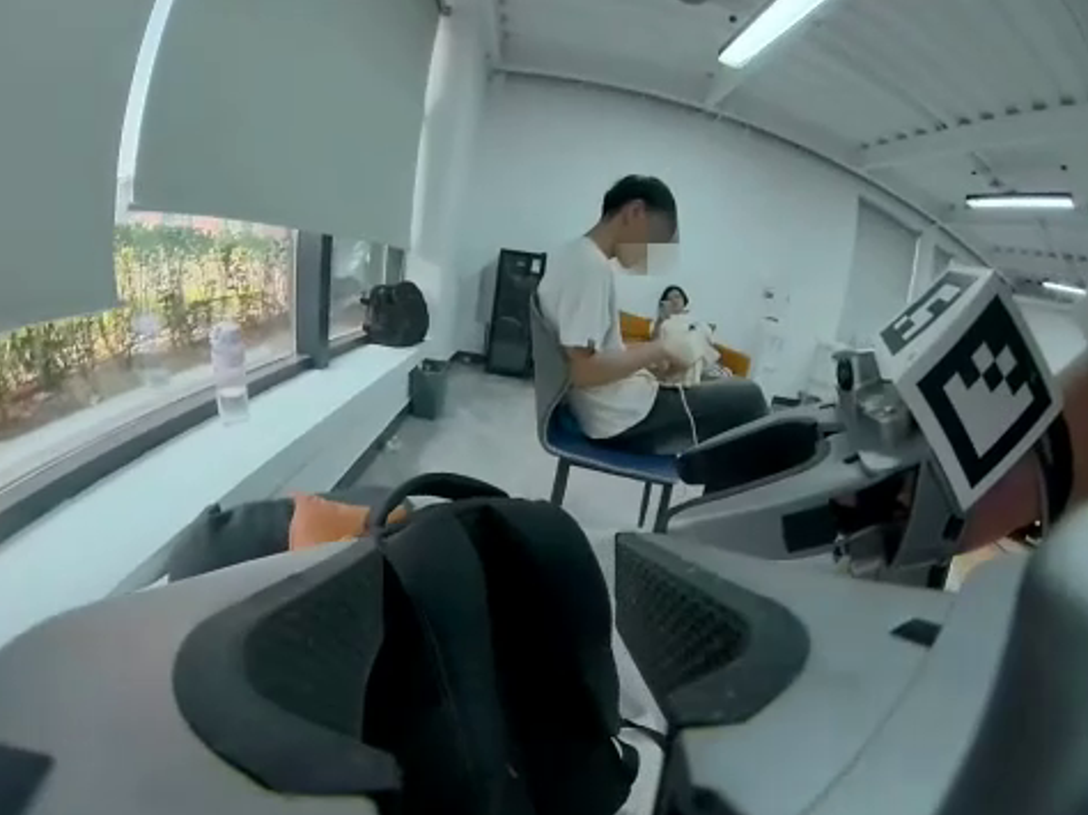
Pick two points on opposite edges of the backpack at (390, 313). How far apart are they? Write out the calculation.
Real size ≈ 40.3 cm
Edges: (366, 313), (428, 313)
Size in pixels = 428 - 366 = 62 px
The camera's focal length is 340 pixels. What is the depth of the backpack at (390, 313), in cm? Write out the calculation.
Distance = focal length · real size / size in pixels = 340 · 40.3 / 62 = 221.0 cm
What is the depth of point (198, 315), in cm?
93.3
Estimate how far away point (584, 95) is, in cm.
303.4
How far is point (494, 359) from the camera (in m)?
3.418
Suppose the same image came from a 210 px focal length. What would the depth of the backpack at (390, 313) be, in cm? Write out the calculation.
Distance = focal length · real size / size in pixels = 210 · 40.3 / 62 = 136.5 cm
